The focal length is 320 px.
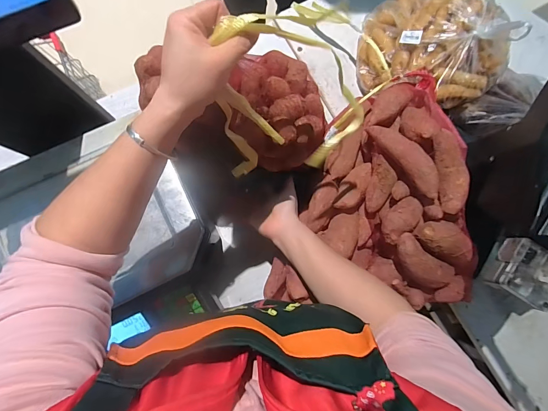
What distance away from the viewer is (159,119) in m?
0.302

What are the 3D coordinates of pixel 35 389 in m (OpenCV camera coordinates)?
(-0.157, 0.121, 0.212)

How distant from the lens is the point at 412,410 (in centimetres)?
22.7

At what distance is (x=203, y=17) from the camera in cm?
28.7

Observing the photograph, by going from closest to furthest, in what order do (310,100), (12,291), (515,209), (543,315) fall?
(12,291)
(515,209)
(310,100)
(543,315)

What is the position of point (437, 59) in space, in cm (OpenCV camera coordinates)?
(31.8, -28.5, 62.2)

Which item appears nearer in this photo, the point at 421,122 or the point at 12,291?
the point at 12,291

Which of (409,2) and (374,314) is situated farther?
(409,2)

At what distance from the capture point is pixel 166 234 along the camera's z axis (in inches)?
20.80

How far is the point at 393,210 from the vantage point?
51.3cm

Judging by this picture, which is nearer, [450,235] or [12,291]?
[12,291]

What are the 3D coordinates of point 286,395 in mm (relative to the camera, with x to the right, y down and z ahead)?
(10, 150, 258)

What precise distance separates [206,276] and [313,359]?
13.21 inches

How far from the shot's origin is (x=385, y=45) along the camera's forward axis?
69.0cm

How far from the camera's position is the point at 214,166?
67.5 cm

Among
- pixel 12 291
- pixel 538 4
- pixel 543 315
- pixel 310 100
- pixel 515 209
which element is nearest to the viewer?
pixel 12 291

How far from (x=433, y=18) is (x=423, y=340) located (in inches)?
23.87

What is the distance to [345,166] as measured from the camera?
58.0 cm

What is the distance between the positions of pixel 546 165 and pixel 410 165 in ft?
0.529

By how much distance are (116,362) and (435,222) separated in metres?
0.459

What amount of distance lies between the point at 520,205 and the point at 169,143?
15.66 inches

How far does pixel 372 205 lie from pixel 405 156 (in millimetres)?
99

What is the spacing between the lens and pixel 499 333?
2.156 feet
